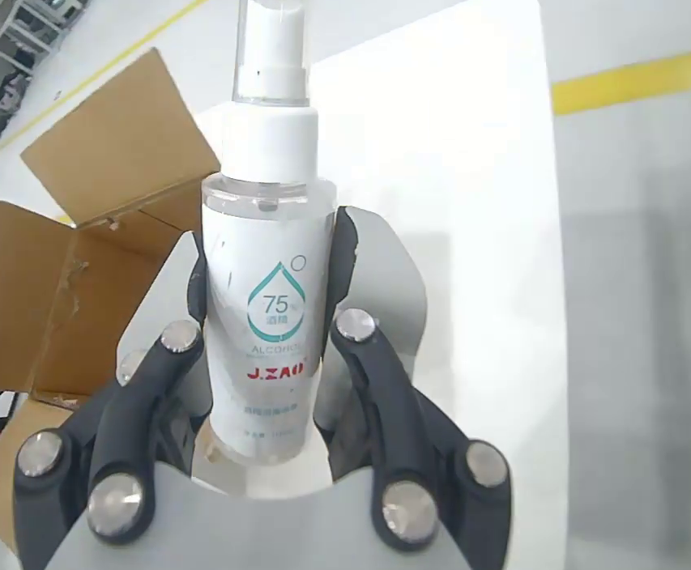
The depth at the spray bottle @ (262, 347) is 11 centimetres.
Of the spot at (55, 112) and the spot at (284, 5), the more remote from the camera is the spot at (55, 112).
Looking through the camera, the spot at (236, 288) is about 11 centimetres away.
The z-distance from the camera to the spot at (462, 344) is 37 centimetres.
The distance between the camera and the spot at (205, 273) comes out to 11 centimetres.
The depth at the spot at (302, 338) is 12 centimetres.
The distance between the lens and the spot at (269, 360) is 11 centimetres.
